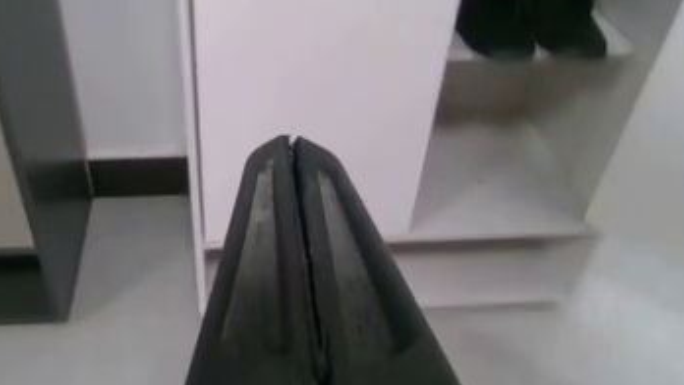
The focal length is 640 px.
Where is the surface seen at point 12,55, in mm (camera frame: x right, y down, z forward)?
(-320, -134, 582)

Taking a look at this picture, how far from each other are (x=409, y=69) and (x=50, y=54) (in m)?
0.423

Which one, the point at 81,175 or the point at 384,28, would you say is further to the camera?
the point at 81,175

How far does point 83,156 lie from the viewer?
866mm

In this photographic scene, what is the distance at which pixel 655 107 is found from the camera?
681 millimetres

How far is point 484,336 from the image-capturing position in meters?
0.817

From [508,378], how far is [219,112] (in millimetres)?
459

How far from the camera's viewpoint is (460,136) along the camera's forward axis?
888 millimetres

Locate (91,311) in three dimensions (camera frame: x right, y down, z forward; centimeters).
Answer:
(-31.6, 15.1, 77.2)

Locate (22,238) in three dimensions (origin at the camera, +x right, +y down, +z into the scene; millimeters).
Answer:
(-351, 51, 660)

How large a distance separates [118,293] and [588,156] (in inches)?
23.23

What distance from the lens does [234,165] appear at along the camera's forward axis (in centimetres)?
64.2

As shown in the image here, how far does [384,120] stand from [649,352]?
0.460m

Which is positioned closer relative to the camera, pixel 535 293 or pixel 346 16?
pixel 346 16

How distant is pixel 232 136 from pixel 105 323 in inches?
12.57

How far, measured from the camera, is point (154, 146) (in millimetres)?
907

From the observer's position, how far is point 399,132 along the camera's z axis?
2.126 ft

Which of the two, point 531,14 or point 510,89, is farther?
point 510,89

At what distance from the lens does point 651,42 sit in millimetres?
660

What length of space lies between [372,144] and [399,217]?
0.106m

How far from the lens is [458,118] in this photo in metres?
0.910
